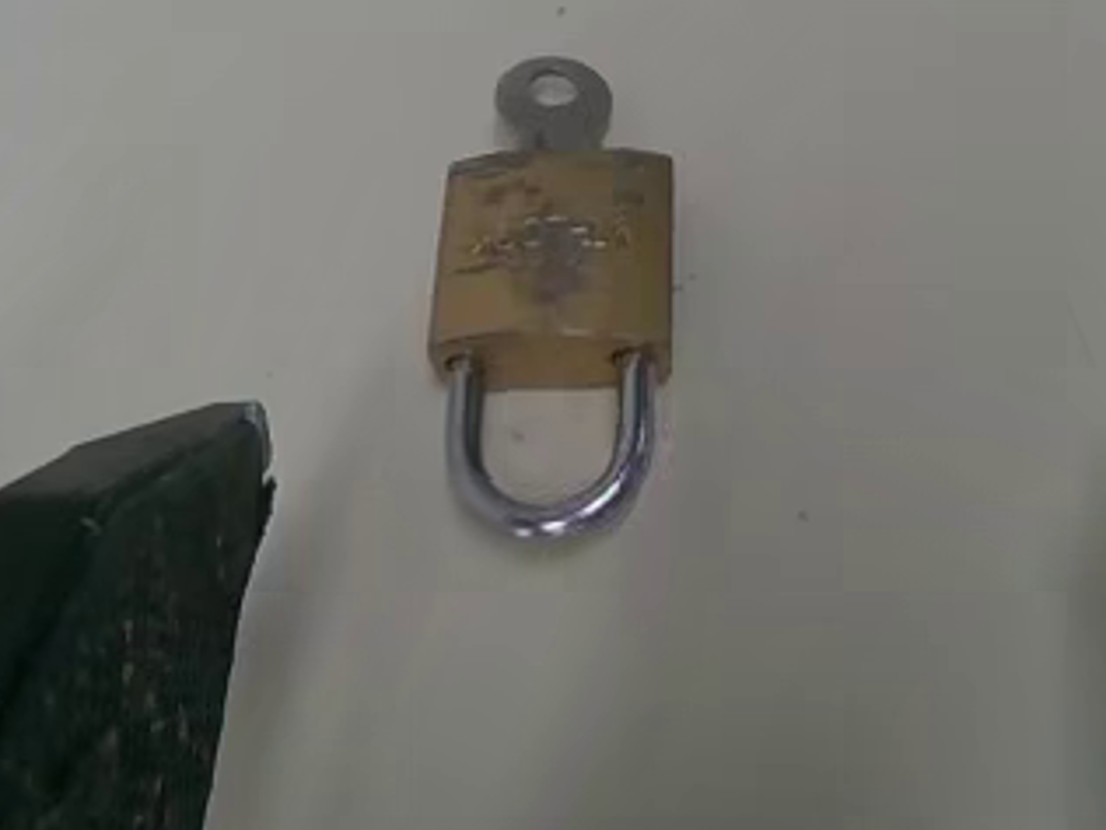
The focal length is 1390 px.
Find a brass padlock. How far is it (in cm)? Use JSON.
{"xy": [554, 274], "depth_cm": 13.6}
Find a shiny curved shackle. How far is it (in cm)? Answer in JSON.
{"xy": [607, 495], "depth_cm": 13.0}
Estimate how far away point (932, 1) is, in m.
0.161
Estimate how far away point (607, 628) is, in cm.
12.6
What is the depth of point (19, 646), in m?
0.065
